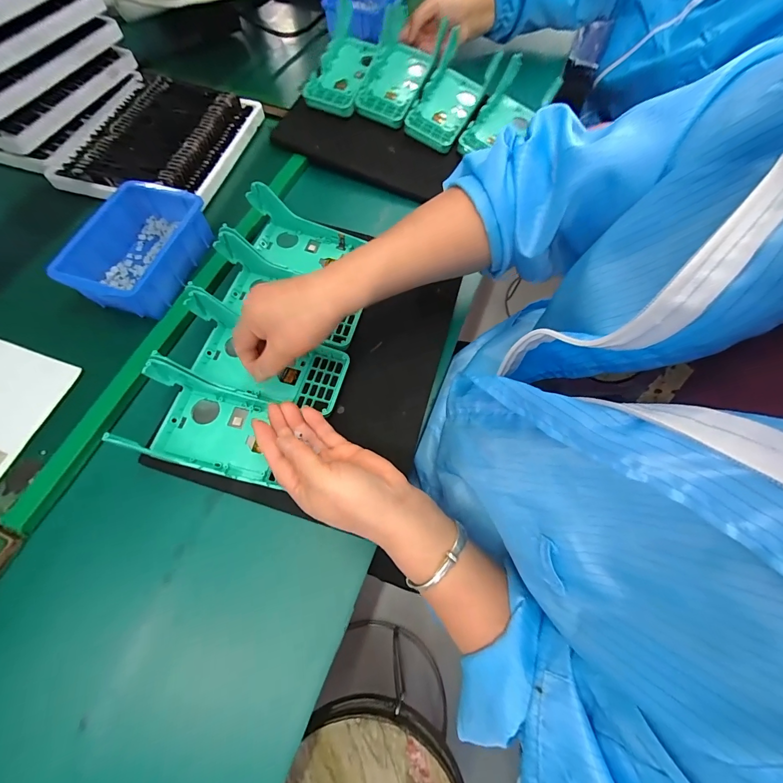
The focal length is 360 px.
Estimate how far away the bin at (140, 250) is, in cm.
39.5
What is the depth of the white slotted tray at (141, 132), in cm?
48.6
